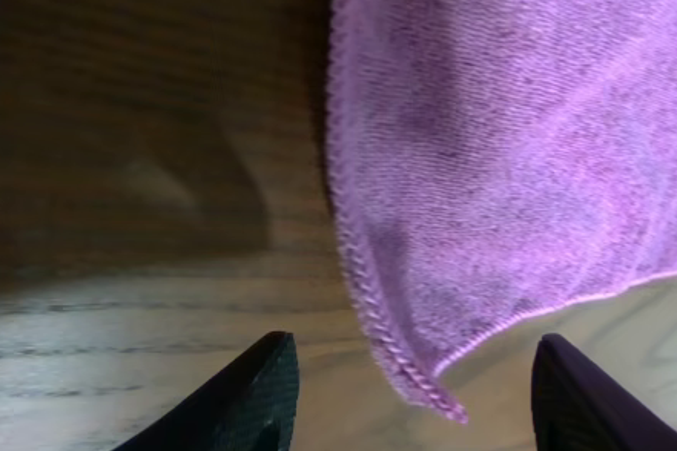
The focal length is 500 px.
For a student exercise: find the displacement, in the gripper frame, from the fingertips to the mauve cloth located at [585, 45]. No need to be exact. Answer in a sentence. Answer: 5 centimetres right, 4 centimetres up and 7 centimetres forward to get there.
